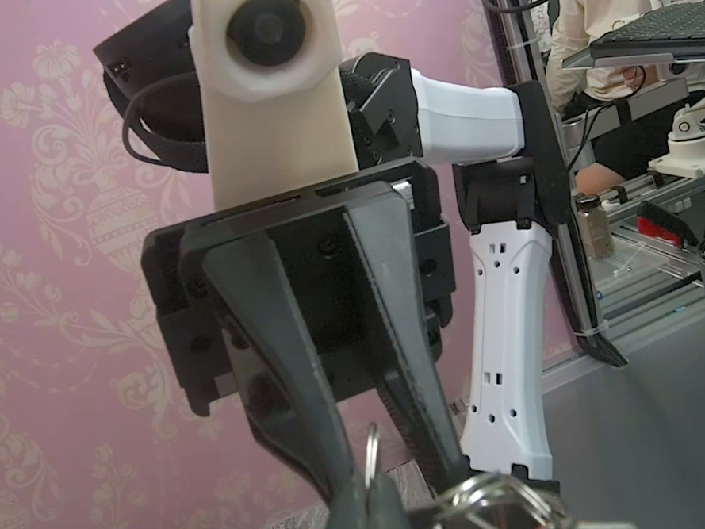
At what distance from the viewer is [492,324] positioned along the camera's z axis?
0.462 m

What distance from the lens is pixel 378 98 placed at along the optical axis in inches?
10.50

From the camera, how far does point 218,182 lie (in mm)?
173

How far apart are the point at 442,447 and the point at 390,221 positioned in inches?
2.52

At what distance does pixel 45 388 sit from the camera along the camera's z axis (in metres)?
0.695

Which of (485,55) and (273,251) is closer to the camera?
(273,251)

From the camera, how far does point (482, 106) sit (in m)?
0.414

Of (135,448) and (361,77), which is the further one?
(135,448)

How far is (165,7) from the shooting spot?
0.200m

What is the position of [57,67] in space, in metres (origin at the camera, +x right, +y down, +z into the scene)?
(-0.337, -0.213, 0.602)

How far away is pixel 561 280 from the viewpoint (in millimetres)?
760

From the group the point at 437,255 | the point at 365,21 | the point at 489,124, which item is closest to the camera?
the point at 437,255

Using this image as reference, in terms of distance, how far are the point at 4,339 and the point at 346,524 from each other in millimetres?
723

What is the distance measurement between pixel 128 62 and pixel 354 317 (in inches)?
5.10

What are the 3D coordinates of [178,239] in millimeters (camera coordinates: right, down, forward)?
(-56, -9, 173)

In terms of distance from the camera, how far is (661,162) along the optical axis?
1212mm

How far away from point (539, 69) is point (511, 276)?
1.080 ft

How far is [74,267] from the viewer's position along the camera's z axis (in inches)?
26.18

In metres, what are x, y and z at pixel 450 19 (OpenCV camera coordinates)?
(0.126, -0.297, 0.656)

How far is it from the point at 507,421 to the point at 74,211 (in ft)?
1.746

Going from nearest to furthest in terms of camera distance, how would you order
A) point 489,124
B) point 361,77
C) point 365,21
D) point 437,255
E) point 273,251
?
point 273,251 < point 437,255 < point 361,77 < point 489,124 < point 365,21

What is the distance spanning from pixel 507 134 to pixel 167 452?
583mm
